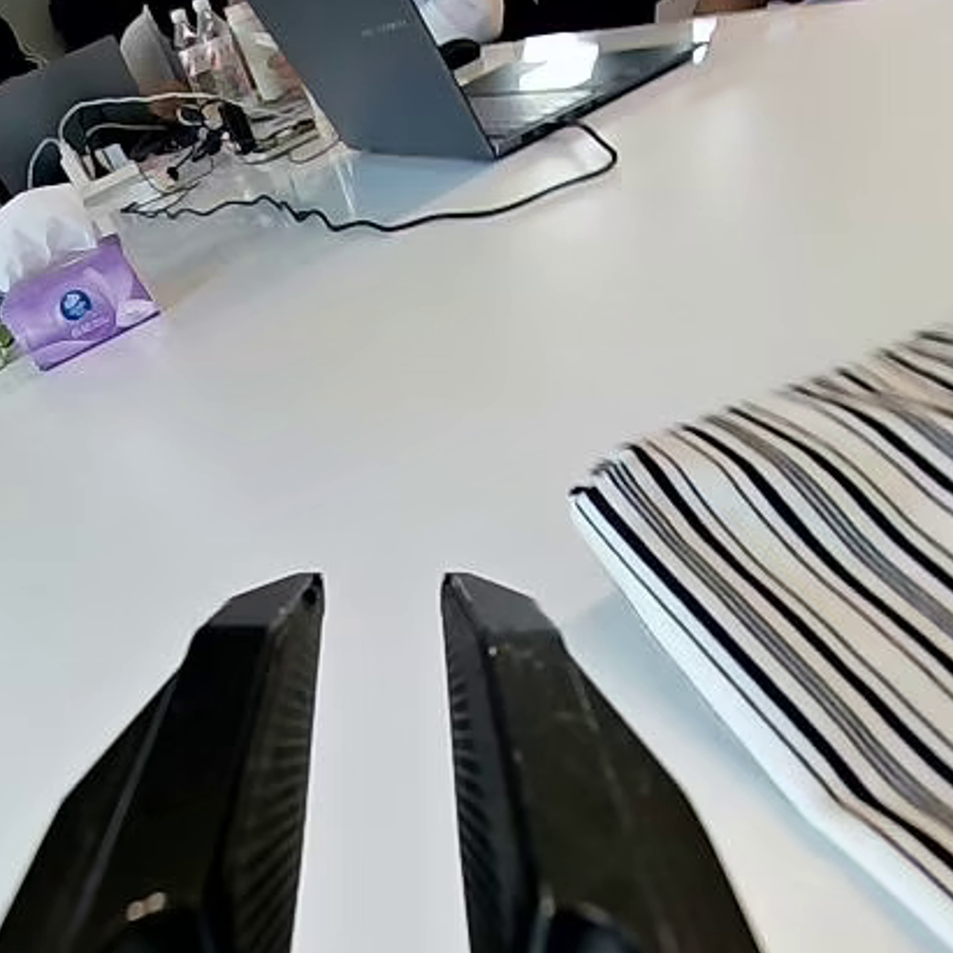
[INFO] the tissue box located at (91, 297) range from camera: 0.581 m.
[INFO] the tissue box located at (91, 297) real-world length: 0.111 m.
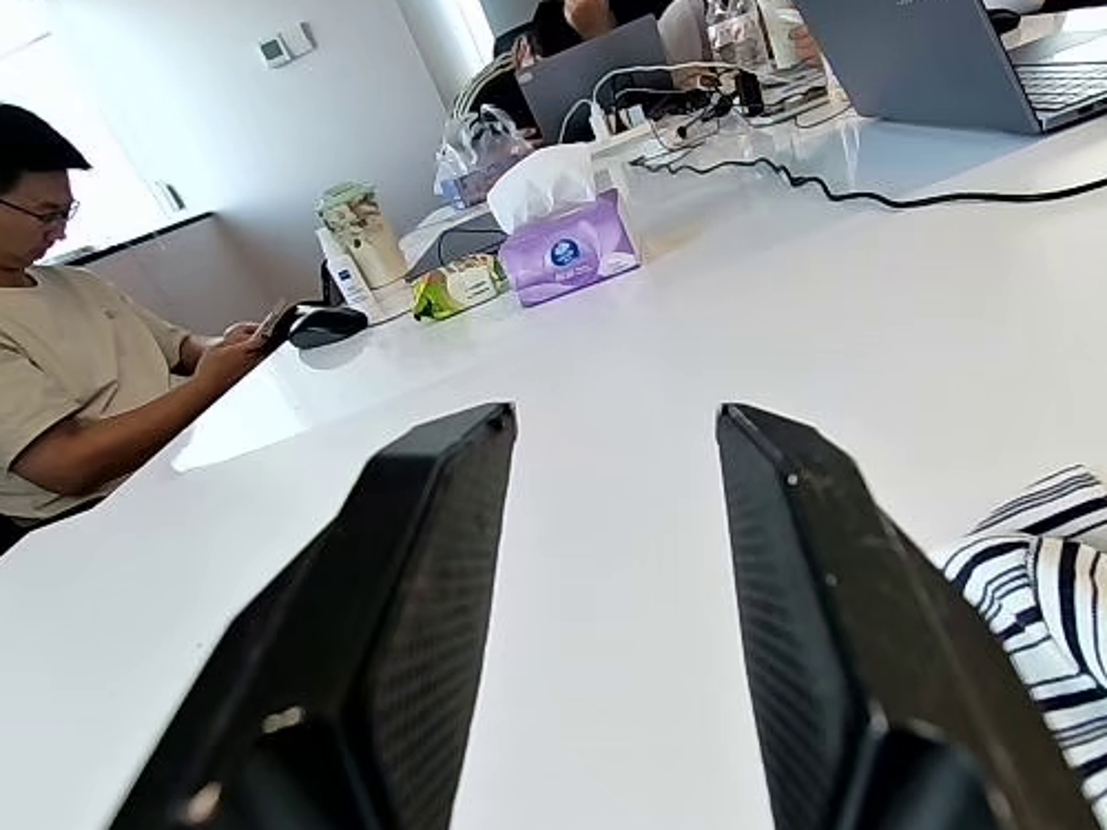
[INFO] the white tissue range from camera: 0.616 m.
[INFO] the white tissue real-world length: 0.105 m.
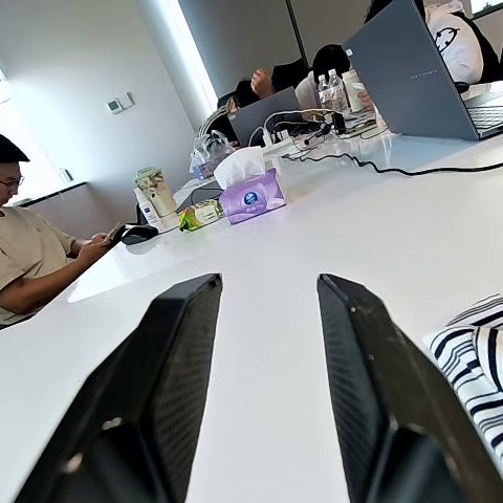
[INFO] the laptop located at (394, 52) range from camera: 0.548 m.
